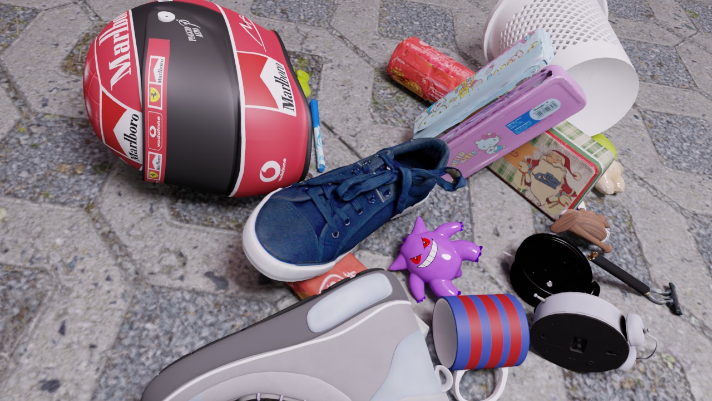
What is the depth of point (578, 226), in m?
0.632
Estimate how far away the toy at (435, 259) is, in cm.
59.7
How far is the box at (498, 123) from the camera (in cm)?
66.2
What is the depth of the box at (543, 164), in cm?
70.3
